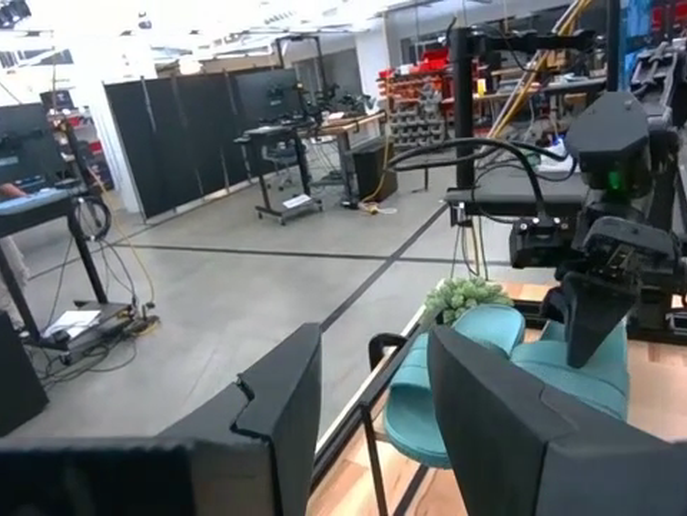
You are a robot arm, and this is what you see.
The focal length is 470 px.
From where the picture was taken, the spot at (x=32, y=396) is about 93.9 in away.
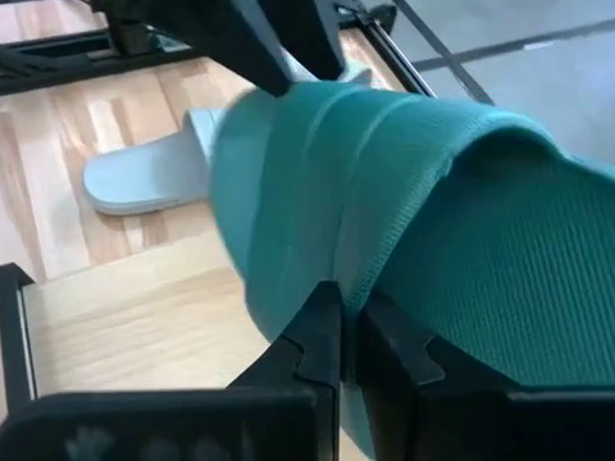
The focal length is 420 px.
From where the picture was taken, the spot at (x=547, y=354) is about 4.7 in away.
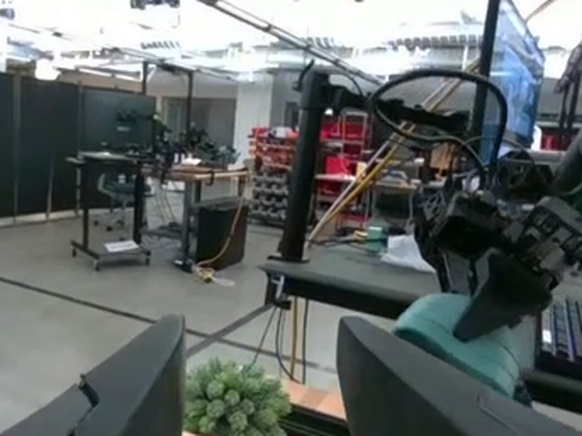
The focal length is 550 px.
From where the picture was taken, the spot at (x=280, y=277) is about 44.6 in away.
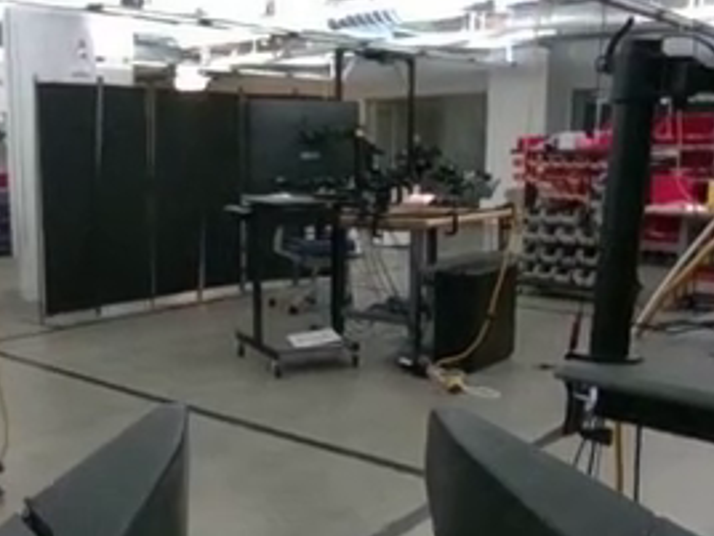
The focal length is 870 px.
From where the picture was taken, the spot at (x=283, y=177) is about 207.4 in away.
